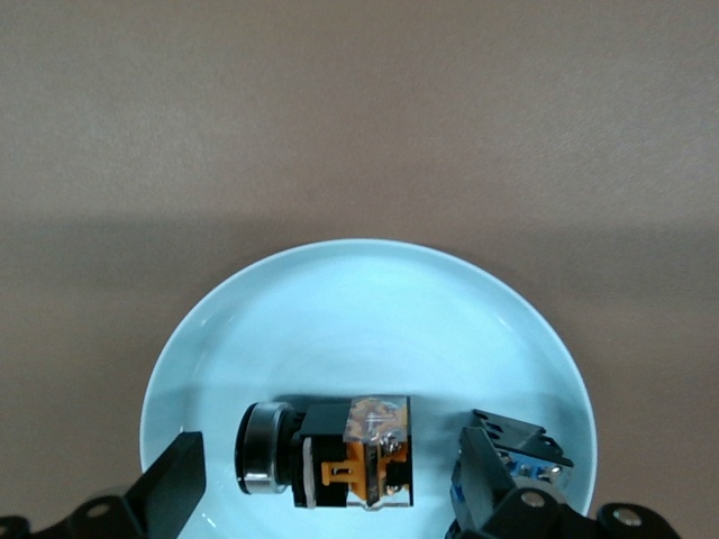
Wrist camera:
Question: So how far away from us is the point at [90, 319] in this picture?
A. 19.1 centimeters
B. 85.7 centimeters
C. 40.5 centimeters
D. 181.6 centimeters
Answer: A

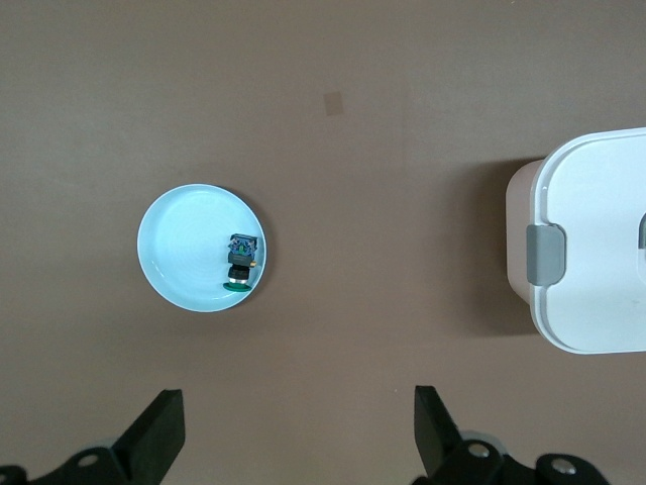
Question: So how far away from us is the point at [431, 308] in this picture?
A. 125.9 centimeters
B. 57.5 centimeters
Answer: B

